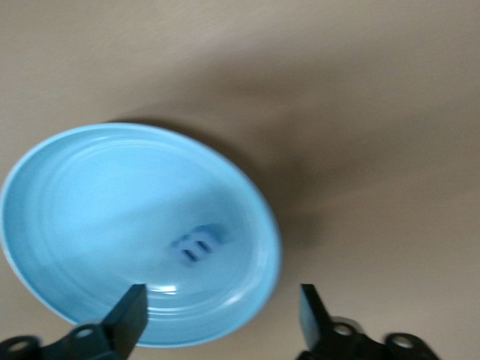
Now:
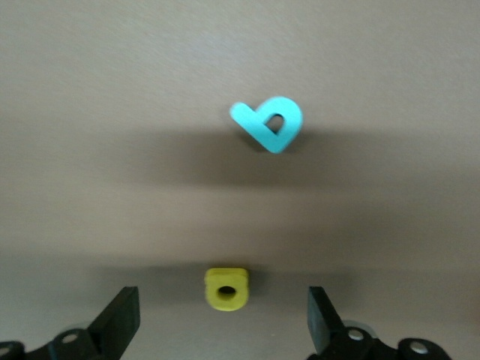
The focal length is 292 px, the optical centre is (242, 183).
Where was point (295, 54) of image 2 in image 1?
out of view
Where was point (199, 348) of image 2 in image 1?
out of view
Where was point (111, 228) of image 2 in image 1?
[420, 191]
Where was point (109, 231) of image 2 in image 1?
[418, 194]
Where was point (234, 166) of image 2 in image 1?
out of view
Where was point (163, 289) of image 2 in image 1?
[463, 222]
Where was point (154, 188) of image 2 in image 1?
[454, 150]
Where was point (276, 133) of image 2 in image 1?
out of view
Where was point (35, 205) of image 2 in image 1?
[360, 195]
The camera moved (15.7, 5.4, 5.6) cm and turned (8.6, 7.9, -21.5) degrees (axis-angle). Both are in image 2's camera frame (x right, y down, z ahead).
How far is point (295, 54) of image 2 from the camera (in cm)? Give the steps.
Match in image 1: out of view, so can't triangulate
Depth by eye ≈ 13.7 cm
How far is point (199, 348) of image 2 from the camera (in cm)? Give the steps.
Match in image 1: out of view, so can't triangulate
Depth by eye ≈ 18.5 cm
